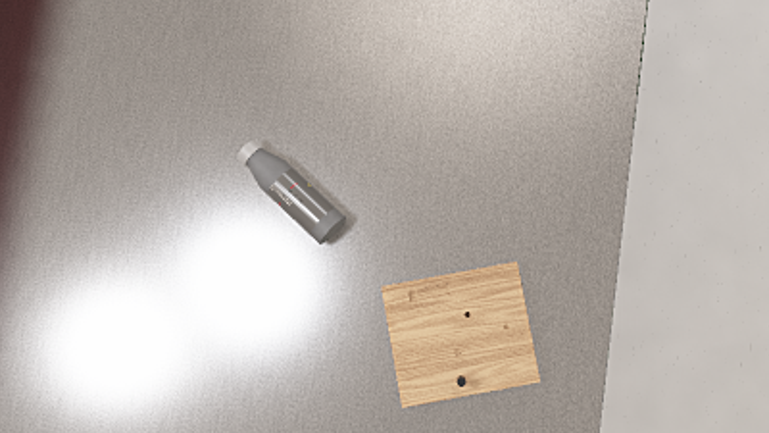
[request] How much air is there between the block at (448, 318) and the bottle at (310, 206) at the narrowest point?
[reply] around 83 mm
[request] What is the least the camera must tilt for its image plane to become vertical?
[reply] around 83 degrees
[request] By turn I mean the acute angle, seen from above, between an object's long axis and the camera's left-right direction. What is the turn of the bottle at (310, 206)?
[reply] around 44 degrees
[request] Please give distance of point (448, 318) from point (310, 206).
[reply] around 197 mm
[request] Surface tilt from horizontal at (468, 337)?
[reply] around 0 degrees
